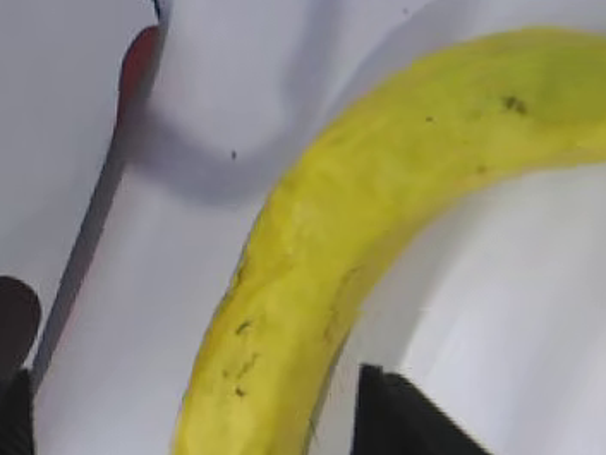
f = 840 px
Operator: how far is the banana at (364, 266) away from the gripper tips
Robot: 3.7in
